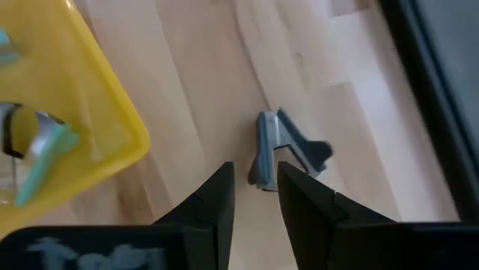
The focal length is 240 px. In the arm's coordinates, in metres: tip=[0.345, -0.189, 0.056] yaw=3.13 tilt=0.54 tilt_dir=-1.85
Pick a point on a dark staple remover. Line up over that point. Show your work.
Dark staple remover: at (267, 142)
Spot straight below the gripper: (237, 174)
Error right in the picture: about 0.016 m
Error up in the picture: about 0.020 m
Picture right, in the arm's axes = (cos(yaw), sin(yaw)) = (cos(3.13), sin(3.13)) = (-1.000, 0.012)
Picture up, in the arm's axes = (-sin(yaw), cos(yaw)) = (-0.012, -1.000)
Move = error right * picture right + error up * picture up = 0.016 * (-1.000, 0.012) + 0.020 * (-0.012, -1.000) = (-0.016, -0.020) m
Target = tip + move = (0.345, -0.189) + (-0.016, -0.020) = (0.329, -0.209) m
Length of the move = sqrt((-0.016)^2 + (-0.020)^2) = 0.026 m
Lined up to begin with (within 0.02 m)? 0.026 >= 0.02, so no
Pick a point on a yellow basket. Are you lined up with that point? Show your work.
Yellow basket: at (67, 119)
Spot straight below the gripper: (237, 174)
Error right in the picture: about -0.108 m
Error up in the picture: about 0.032 m
Picture right, in the arm's axes = (cos(yaw), sin(yaw)) = (cos(3.13), sin(3.13)) = (-1.000, 0.012)
Picture up, in the arm's axes = (-sin(yaw), cos(yaw)) = (-0.012, -1.000)
Move = error right * picture right + error up * picture up = -0.108 * (-1.000, 0.012) + 0.032 * (-0.012, -1.000) = (0.108, -0.033) m
Target = tip + move = (0.345, -0.189) + (0.108, -0.033) = (0.453, -0.222) m
Length of the move = sqrt(0.108^2 + (-0.033)^2) = 0.113 m
Lined up (within 0.02 m)? 0.113 >= 0.02, so no
